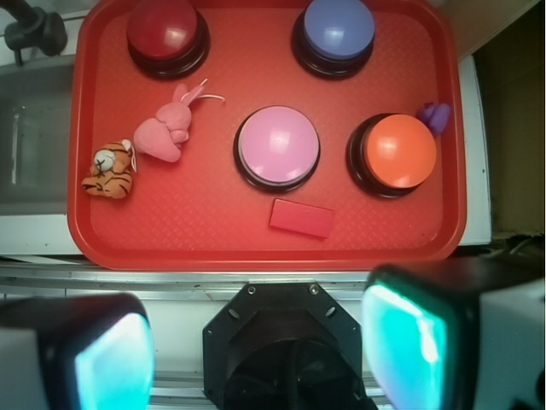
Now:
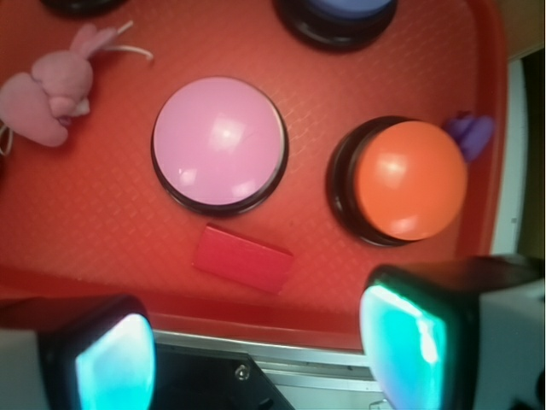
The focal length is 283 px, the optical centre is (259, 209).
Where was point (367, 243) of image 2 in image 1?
[380, 199]
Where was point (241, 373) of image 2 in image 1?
[312, 290]
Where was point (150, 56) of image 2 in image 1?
[223, 99]
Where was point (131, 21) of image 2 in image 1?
[206, 79]
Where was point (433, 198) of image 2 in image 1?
[416, 158]
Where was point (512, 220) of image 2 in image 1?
[482, 171]
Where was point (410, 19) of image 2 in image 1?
[384, 48]
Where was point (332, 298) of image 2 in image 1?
[363, 239]
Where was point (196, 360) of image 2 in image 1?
[281, 287]
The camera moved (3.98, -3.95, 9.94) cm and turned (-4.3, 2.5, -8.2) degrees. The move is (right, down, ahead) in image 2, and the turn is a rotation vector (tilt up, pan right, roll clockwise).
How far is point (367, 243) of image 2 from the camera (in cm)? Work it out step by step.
Same point in image 1: (380, 199)
Lens distortion: small
Corrected for the turn = (380, 199) rotated by (4.3, -2.5, 8.2) degrees = (368, 194)
Shift in y = 194 - 243 = -49 px
Pixels from centre = 194 - 209 = -15 px
Depth = (focal length * move down - pixels from centre * move ahead) / shift = (283 * (-3.95) - (-15) * 9.94) / (-49) = (-1117.85 - (-149.1)) / (-49) = -968.75 / (-49) = 19.8 cm
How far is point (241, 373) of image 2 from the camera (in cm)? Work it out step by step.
Same point in image 1: (312, 290)
Lens distortion: small
Corrected for the turn = (312, 290) rotated by (4.3, -2.5, 8.2) degrees = (288, 273)
Shift in y = 273 - 373 = -100 px
Pixels from centre = 273 - 209 = 64 px
Depth = (focal length * move down - pixels from centre * move ahead) / shift = (283 * (-3.95) - 64 * 9.94) / (-100) = (-1117.85 - 636.16) / (-100) = -1754.01 / (-100) = 17.5 cm
